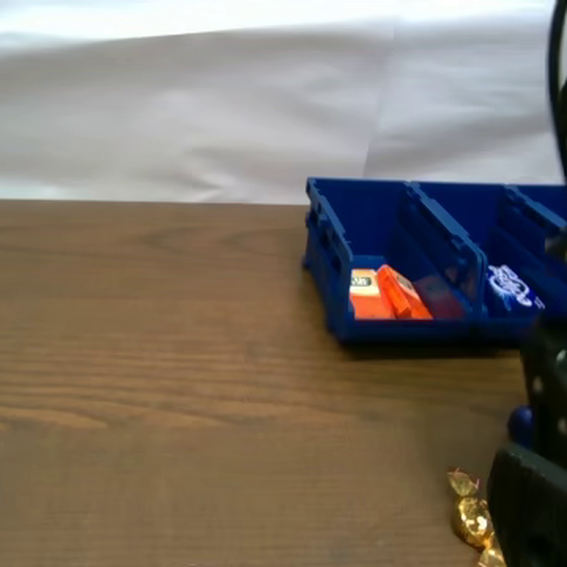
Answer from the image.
> Which side of the fingers is the blue three-compartment tray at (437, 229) on, and how far over (centimetres)? Answer in JSON. Count right as positive.
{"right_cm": 14.7}
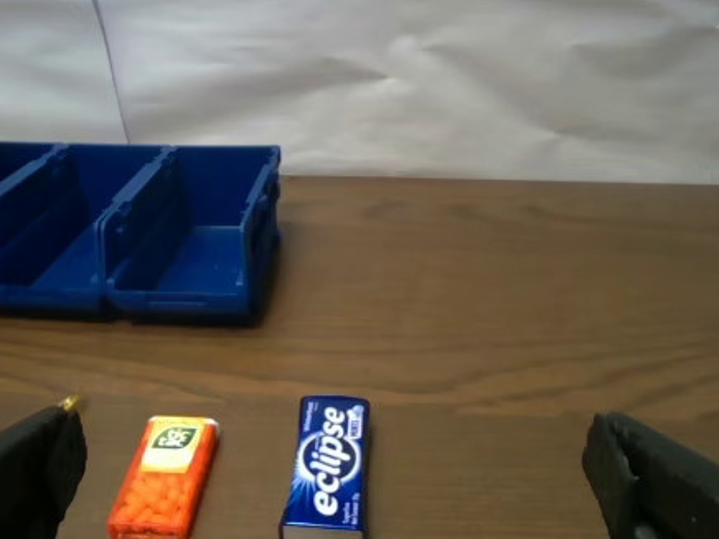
> Which side of the fingers is the orange box at (157, 500) on, and how far over (centimetres)? Answer in JSON. Use signs: + is right.
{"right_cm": -8.7}
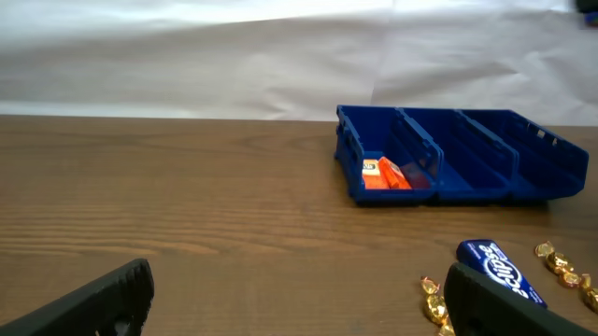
> Which side of the fingers is the orange box at (375, 181) on, and how far over (centimetres)? Answer in JSON. Use signs: + is right.
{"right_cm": 9.0}
